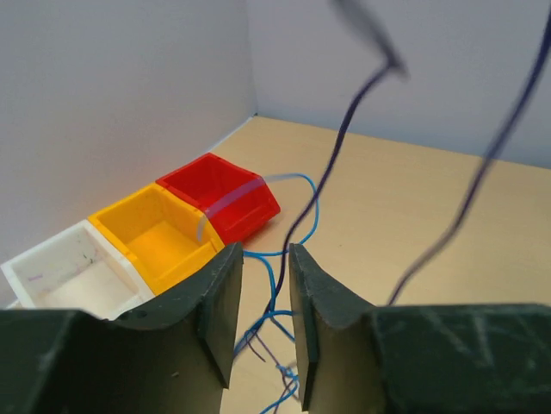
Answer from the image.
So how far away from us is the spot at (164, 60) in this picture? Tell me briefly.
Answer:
The distance from the camera to the spot at (164, 60) is 618 mm.
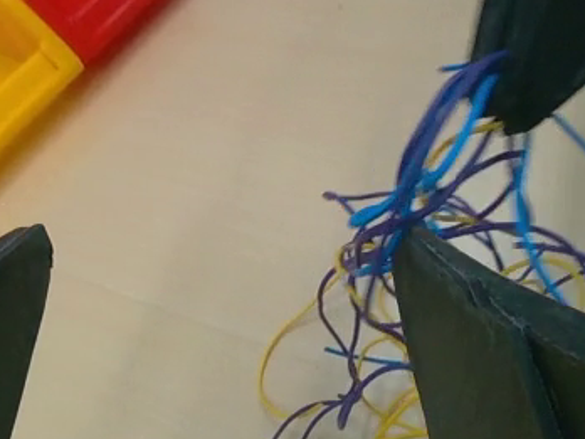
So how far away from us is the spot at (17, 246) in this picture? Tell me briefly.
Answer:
The distance from the camera to the spot at (17, 246) is 129 mm.
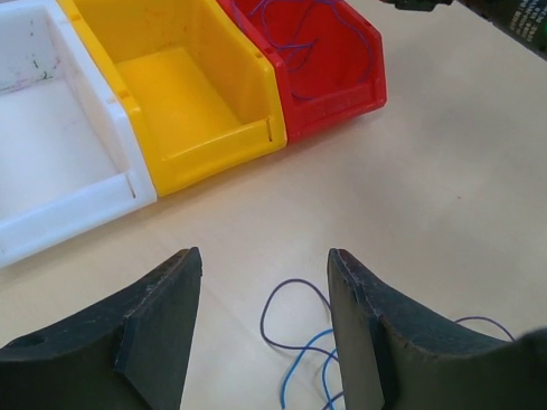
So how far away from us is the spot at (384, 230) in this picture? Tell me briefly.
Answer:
The distance from the camera to the spot at (384, 230) is 384 mm.
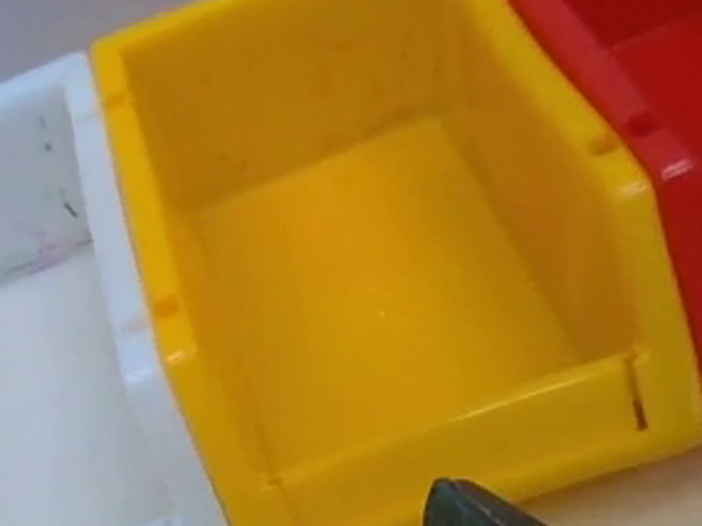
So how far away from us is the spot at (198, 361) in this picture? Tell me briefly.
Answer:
The distance from the camera to the spot at (198, 361) is 233 mm.
